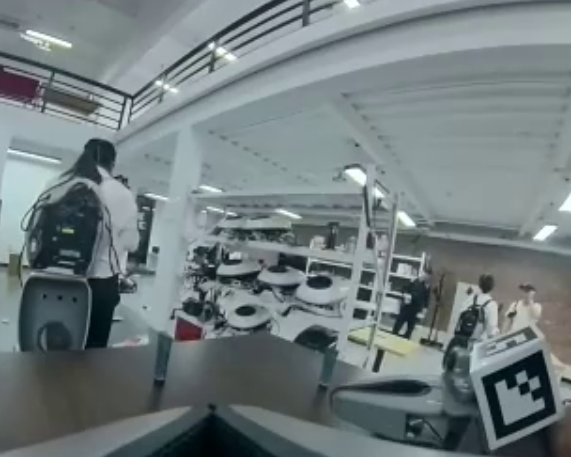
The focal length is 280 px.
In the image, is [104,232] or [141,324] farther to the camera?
[141,324]

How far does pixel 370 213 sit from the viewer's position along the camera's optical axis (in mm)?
1724

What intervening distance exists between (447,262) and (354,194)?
475.8 cm

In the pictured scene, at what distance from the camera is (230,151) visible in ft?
14.075

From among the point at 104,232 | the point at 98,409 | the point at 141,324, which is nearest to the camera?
the point at 98,409

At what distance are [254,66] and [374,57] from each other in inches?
41.09

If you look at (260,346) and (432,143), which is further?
(432,143)

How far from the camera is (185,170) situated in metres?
2.965

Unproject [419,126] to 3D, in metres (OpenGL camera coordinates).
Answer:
(1.392, 1.041, -2.899)

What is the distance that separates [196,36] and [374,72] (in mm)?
4749

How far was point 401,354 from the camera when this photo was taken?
8.104 ft

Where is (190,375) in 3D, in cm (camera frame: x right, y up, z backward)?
(-20.7, -33.8, -57.1)

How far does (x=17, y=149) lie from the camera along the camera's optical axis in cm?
355.6

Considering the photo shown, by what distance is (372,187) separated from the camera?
5.756 ft

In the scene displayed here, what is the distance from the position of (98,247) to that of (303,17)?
8.568 ft

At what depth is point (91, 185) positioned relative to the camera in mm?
1013

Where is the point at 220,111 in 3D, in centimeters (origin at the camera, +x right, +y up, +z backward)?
(-58.7, 114.7, -266.1)

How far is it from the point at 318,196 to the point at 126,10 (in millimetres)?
6307

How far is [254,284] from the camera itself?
2.304 metres

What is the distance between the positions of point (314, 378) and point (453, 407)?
1.930 ft

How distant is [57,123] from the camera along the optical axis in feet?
11.834

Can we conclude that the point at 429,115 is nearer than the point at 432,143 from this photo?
Yes

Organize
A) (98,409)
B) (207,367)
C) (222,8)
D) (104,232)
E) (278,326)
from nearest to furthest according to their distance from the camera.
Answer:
1. (98,409)
2. (207,367)
3. (104,232)
4. (278,326)
5. (222,8)
